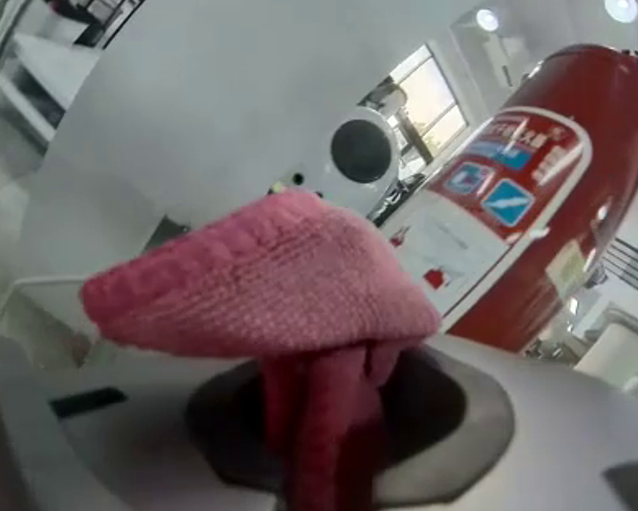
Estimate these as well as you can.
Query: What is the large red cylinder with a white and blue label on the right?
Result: It is a fire extinguisher.
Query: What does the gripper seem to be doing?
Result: Handling a pink cloth
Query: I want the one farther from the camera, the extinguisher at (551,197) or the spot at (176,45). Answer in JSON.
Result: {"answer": "spot at (176,45)"}
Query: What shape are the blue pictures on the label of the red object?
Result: Roughly square
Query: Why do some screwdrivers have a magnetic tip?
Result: A magnetic tip holds a steel screw in place so it doesn't fall off while you line it up.
